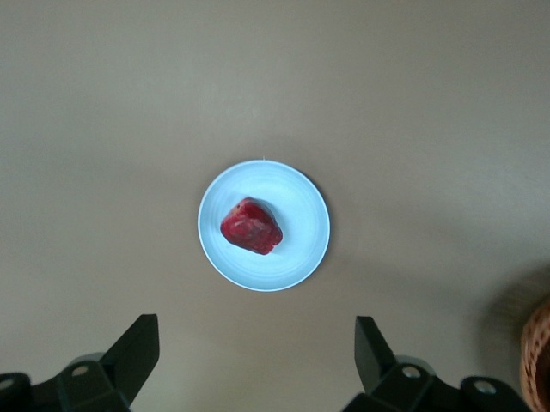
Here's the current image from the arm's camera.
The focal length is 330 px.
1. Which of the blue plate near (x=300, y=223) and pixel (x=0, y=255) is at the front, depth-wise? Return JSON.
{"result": "blue plate near (x=300, y=223)"}
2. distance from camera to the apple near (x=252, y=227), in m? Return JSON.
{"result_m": 0.449}
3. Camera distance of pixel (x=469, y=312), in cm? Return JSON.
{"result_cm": 49.3}
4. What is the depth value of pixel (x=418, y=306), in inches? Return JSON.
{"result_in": 19.8}
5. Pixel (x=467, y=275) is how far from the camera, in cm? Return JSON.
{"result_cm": 48.5}
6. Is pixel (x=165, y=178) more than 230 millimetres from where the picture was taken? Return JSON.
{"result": true}
